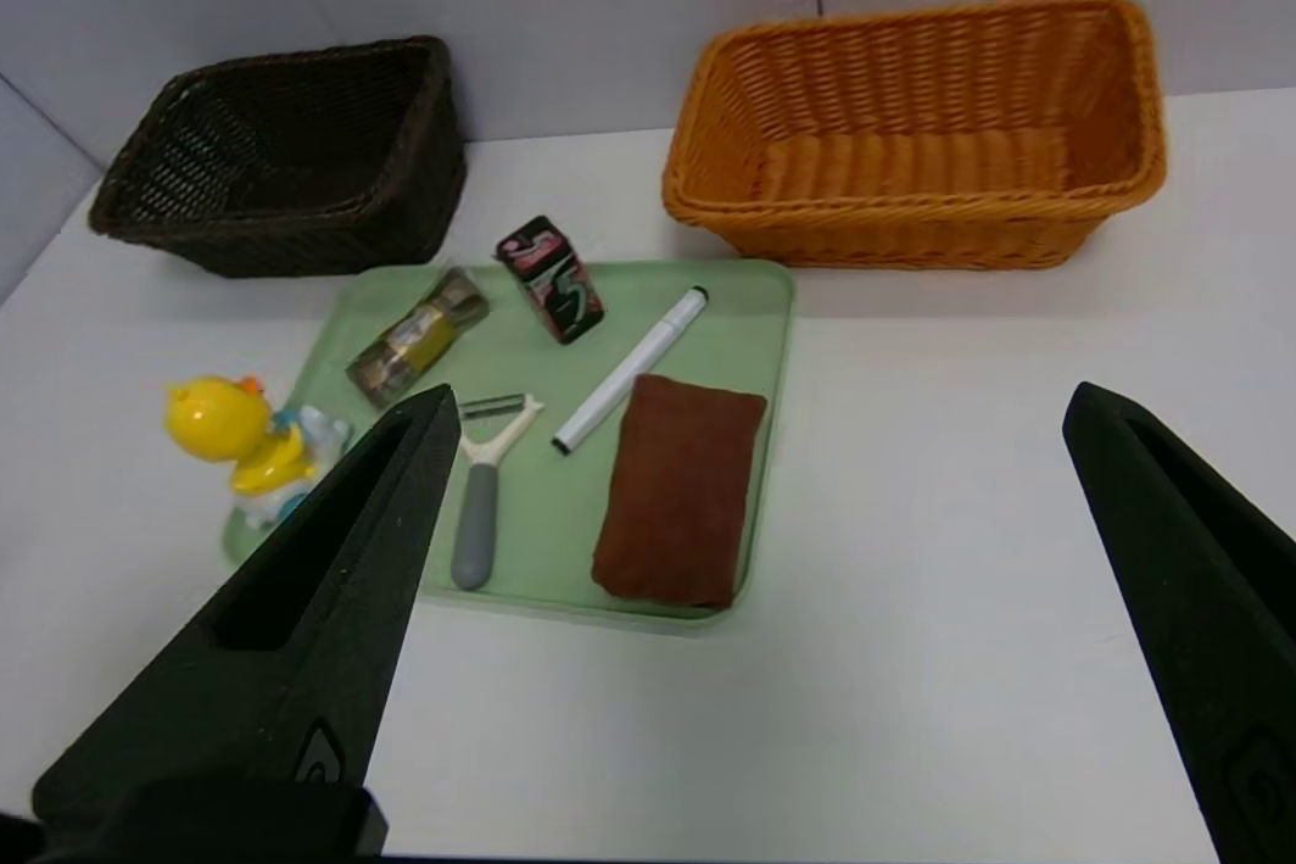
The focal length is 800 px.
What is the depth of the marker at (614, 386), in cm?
55.6
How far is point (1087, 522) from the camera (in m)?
0.429
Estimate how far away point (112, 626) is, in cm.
53.0
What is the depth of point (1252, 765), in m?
0.080
